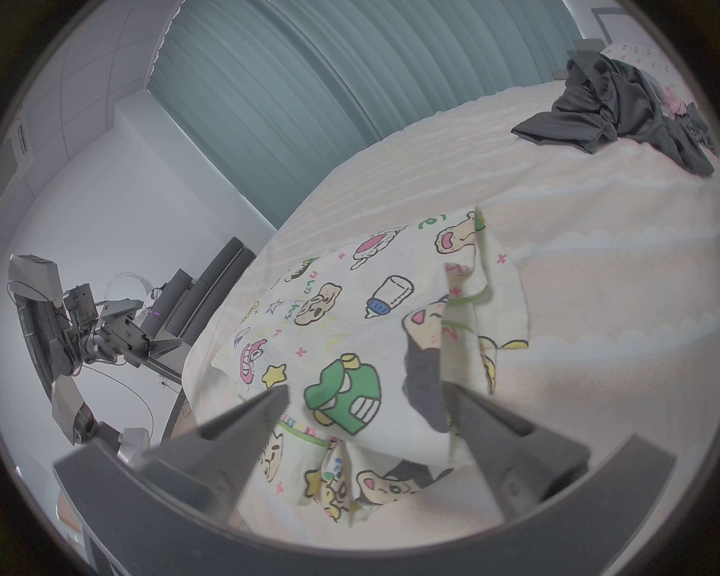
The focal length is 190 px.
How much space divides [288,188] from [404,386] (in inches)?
84.28

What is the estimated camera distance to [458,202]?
203mm

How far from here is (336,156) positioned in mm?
1396

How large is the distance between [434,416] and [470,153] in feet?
1.261

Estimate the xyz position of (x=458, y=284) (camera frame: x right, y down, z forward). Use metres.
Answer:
(0.059, -0.002, 0.107)

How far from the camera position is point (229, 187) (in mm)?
1814

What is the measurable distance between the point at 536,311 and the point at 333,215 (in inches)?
17.23

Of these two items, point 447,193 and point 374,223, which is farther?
point 374,223

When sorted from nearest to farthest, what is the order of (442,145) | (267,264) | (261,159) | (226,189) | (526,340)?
(526,340) → (442,145) → (267,264) → (261,159) → (226,189)

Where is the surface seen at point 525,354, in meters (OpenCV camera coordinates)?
(0.092, 0.036, 0.084)

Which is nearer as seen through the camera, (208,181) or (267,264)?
(267,264)

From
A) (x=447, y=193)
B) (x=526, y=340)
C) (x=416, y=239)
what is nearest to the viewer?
(x=526, y=340)

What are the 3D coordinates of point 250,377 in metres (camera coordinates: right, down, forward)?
(-0.092, 0.075, 0.142)

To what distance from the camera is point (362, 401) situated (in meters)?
0.083

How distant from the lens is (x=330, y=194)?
64.2 cm

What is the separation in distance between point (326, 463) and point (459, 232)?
0.164 metres

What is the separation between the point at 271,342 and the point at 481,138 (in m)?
0.488

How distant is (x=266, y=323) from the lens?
197 mm

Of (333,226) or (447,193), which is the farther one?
(333,226)

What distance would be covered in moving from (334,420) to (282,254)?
483 millimetres

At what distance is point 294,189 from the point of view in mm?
1771

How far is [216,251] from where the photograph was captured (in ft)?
6.225

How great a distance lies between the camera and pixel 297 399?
10.0cm
